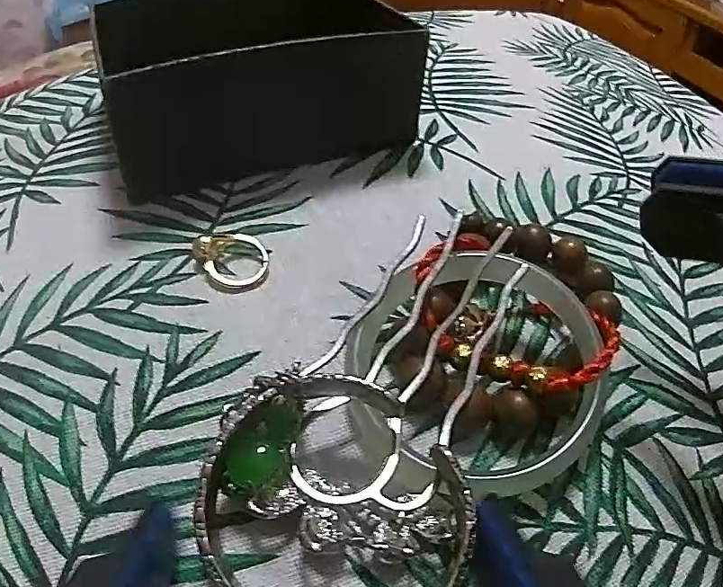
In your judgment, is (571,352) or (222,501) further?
(571,352)

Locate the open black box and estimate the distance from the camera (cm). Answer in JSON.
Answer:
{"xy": [261, 84], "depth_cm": 19.2}

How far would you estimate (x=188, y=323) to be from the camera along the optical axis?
16.5 centimetres

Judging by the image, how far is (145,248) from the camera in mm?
188

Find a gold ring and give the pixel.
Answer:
[232,262]

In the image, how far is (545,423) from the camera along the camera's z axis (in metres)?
0.14

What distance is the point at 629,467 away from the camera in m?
0.14

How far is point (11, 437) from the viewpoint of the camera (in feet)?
0.43

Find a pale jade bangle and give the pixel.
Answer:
[565, 448]

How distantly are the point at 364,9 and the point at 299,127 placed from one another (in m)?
0.08

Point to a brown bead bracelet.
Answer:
[557, 255]

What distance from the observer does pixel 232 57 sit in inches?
7.06

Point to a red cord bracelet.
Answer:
(594, 355)

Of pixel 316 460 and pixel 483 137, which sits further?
pixel 483 137

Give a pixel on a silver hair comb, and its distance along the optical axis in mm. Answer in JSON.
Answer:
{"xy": [415, 328], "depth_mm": 152}

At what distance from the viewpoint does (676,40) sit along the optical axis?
1.06 metres

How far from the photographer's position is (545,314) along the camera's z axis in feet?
0.58

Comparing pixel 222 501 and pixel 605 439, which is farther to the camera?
pixel 605 439

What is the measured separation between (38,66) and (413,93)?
1211 millimetres

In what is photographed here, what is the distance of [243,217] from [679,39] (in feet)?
4.29

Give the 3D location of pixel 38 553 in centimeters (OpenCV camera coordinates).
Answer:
(-8.0, 6.2, 10.8)

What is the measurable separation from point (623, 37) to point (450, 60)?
3.842ft

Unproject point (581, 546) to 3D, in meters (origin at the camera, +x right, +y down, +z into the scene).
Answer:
(0.057, 0.062, 0.121)
